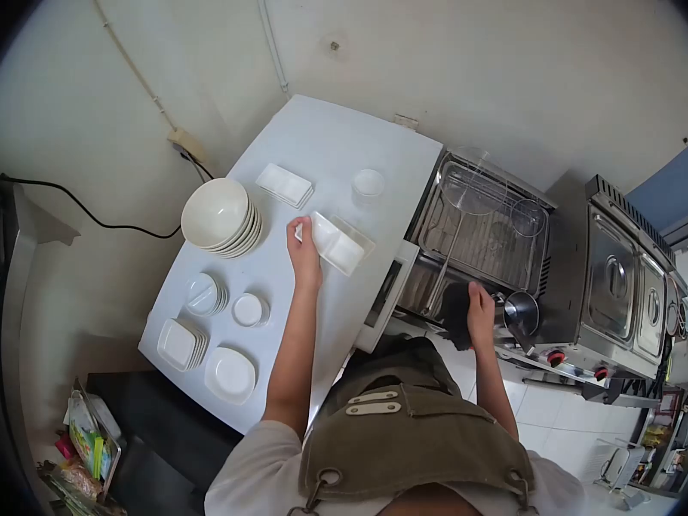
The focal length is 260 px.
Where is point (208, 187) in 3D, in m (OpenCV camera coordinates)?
(-0.271, -0.139, 0.462)

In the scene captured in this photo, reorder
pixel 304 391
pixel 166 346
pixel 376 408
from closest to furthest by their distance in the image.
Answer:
pixel 376 408 → pixel 304 391 → pixel 166 346

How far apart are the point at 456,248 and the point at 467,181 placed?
0.216 metres

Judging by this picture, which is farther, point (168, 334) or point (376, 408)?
point (168, 334)

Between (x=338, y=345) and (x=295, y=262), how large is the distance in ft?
0.723

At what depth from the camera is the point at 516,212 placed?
688mm

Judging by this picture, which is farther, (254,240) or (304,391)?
(254,240)

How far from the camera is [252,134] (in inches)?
28.30

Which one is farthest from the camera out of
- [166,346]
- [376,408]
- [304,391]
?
[166,346]

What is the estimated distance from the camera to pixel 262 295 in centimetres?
57.0

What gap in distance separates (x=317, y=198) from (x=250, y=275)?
0.246 m

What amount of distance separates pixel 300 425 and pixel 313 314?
0.645ft

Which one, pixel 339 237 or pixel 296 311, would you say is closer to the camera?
pixel 296 311

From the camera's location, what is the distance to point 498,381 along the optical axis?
36.5 cm

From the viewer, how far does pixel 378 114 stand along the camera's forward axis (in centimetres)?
77.6

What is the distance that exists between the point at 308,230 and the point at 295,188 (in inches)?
7.10

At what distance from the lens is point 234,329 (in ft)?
1.847

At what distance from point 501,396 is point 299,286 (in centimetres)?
40.9

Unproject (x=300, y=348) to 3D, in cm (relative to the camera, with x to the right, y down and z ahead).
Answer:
(-7.4, 15.1, 41.9)

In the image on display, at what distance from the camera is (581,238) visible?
1.787ft

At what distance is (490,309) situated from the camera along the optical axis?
16.33 inches

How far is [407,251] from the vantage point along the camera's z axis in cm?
62.1

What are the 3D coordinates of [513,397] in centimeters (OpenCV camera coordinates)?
(98.8, 83.6, 115.8)
